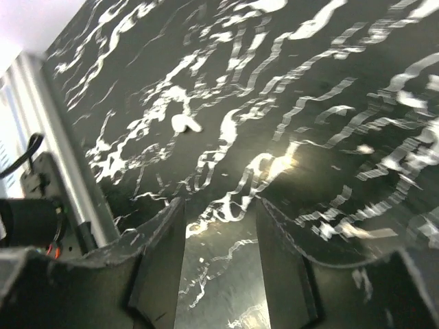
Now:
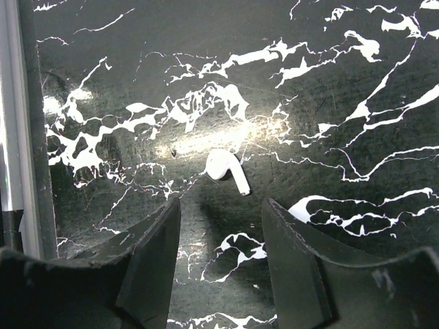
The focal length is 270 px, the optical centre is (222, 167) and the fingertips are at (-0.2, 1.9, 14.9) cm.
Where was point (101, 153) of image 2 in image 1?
[123, 157]
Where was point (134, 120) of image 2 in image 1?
[133, 130]
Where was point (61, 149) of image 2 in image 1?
[101, 169]
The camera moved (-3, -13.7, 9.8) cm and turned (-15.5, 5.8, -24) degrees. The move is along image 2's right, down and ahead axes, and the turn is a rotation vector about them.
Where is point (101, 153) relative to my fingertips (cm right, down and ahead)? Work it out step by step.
In image 1: (123, 157)
Lens distortion: small
Without the rotation = (123, 157) rotated by (15.5, -5.8, 24) degrees = (113, 30)
Shift in y = 30 - 153 = -123 px
Pixels from centre = 30 - 167 = -137 px
Depth = (focal length · move down - pixels from centre · move ahead) / shift = (270 · (-13.7) - (-137) · 9.8) / (-123) = (-3699 - (-1342.6)) / (-123) = -2356.4 / (-123) = 19.2 cm
Right of the camera = (x - centre x) · depth / focal length = (101 - 222) · 19.2 / 270 = -8.6 cm
Down from the camera = (y - centre y) · depth / focal length = (153 - 167) · 19.2 / 270 = -1.0 cm
Offset = (right, down, depth) - fingertips = (-8.6, -1.0, 19.2) - (-0.2, 1.9, 14.9) = (-8.4, -2.9, 4.3) cm
Is that point where the fingertips would close? no
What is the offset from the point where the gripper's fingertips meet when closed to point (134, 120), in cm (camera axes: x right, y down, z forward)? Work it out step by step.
In image 1: (133, 130)
Lens distortion: small
Without the rotation = (133, 130) rotated by (15.5, -5.8, 24) degrees = (134, 4)
Shift in y = 4 - 120 = -116 px
Pixels from centre = 4 - 167 = -163 px
Depth = (focal length · move down - pixels from centre · move ahead) / shift = (270 · (-13.7) - (-163) · 9.8) / (-116) = (-3699 - (-1597.4)) / (-116) = -2101.6 / (-116) = 18.1 cm
Right of the camera = (x - centre x) · depth / focal length = (134 - 222) · 18.1 / 270 = -5.9 cm
Down from the camera = (y - centre y) · depth / focal length = (120 - 167) · 18.1 / 270 = -3.2 cm
Offset = (right, down, depth) - fingertips = (-5.9, -3.2, 18.1) - (-0.2, 1.9, 14.9) = (-5.7, -5.1, 3.2) cm
Is that point where the fingertips would close? no
